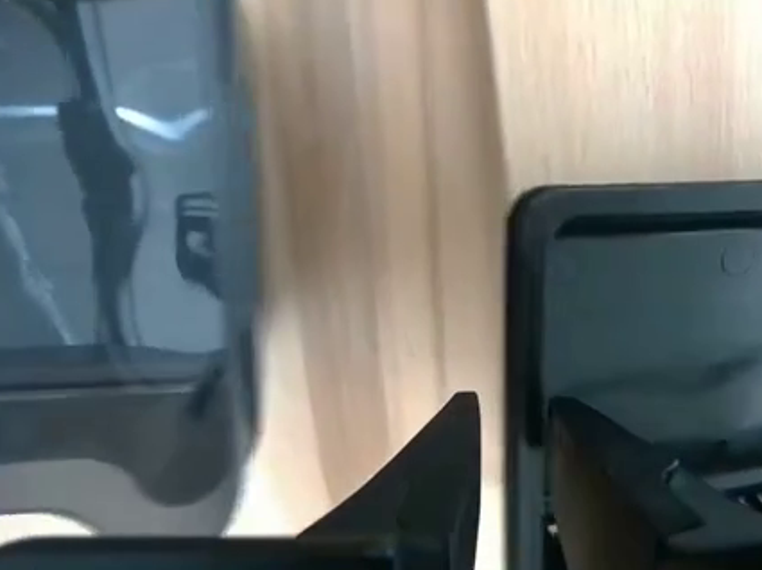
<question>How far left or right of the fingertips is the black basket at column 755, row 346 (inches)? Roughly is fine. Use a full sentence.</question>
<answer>To line the gripper up with the black basket at column 755, row 346, it needs to move 4 in right.</answer>
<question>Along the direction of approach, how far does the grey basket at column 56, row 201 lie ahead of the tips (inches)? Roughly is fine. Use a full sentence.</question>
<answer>Ignoring sideways offset, the grey basket at column 56, row 201 is ahead of the fingertips along the gripper's pointing direction by 3 in.</answer>
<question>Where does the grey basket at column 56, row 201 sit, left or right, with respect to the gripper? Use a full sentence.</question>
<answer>To grasp the grey basket at column 56, row 201, the jaws have to slide left.</answer>
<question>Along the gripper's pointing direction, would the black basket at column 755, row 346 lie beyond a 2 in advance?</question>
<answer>yes</answer>
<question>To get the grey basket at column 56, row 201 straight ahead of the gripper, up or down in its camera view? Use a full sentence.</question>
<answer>To line up on the grey basket at column 56, row 201, the camera view shows the gripper should go up.</answer>
